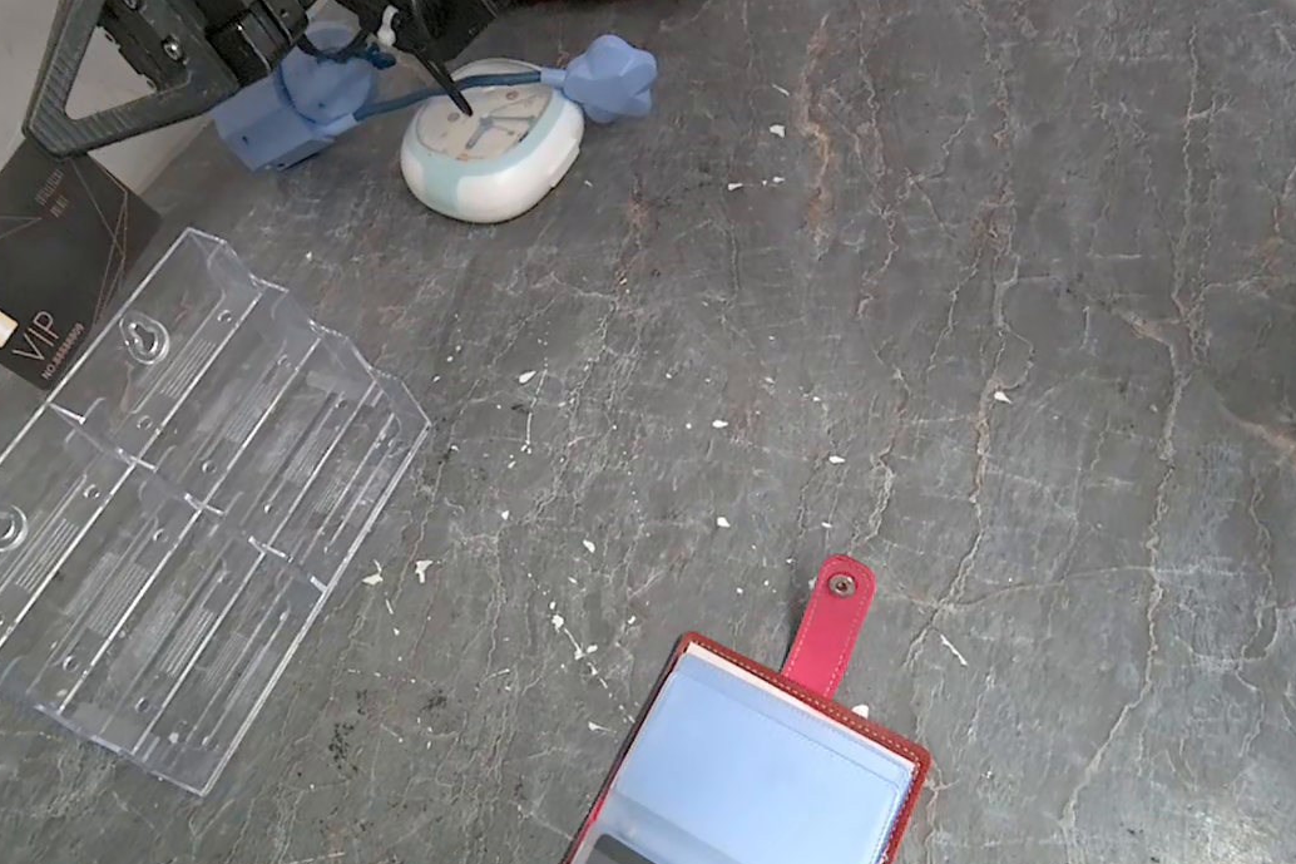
### Which of the pale blue page or the red card holder seen at (864,731) would throw a shadow covering less area if both stood equally far from a single light?
the pale blue page

### If the camera pans right, does the red card holder seen at (864,731) leave the frame earlier or later than whatever is at the centre right now?
later

### If a zoomed-in crop is centered on the pale blue page and I want it on the black credit card marked VIP instead, which way do I slide the crop, left or right?
left

### If the robot must leave behind whichever item appears nearer the bottom of the photo, which of the pale blue page or the black credit card marked VIP does it take?
the black credit card marked VIP

### Is the pixel column number of the black credit card marked VIP higher than that of the image's centre column?
no

### If the red card holder seen at (864,731) were pushed sideways toward the image's nearest edge, would it go right or left?
right

